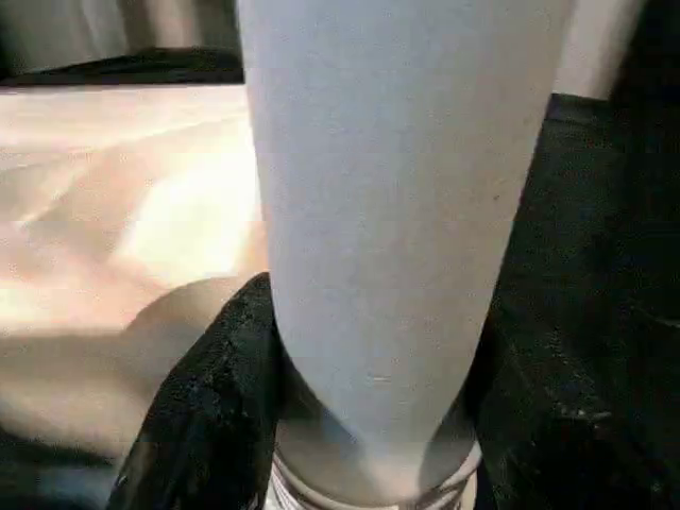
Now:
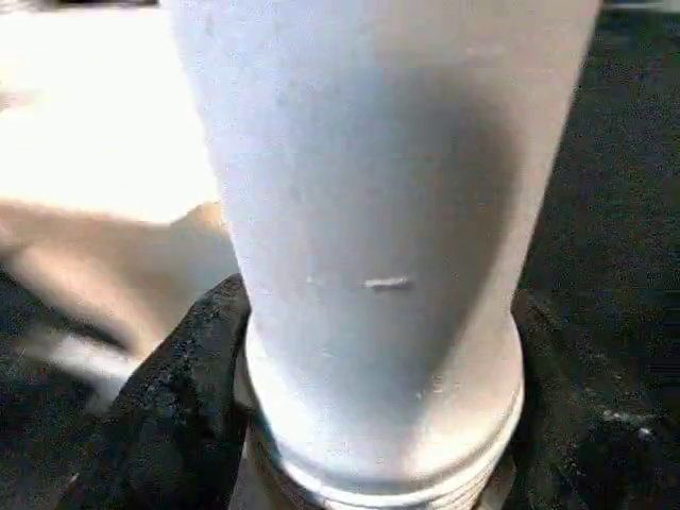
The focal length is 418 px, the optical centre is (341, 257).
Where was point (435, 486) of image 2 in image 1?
out of view
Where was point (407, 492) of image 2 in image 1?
out of view
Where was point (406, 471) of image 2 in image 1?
out of view
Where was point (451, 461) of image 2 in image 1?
out of view
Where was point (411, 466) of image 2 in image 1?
out of view
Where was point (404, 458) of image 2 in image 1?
out of view
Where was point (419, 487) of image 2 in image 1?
out of view
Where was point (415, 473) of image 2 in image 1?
out of view
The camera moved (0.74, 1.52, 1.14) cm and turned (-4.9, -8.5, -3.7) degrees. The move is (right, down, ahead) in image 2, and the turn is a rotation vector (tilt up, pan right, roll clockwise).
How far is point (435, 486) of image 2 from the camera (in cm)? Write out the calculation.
Same point in image 1: out of view, so can't triangulate
Depth ≈ 7.1 cm
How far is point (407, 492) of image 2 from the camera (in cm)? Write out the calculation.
Same point in image 1: out of view, so can't triangulate
Depth ≈ 7.1 cm
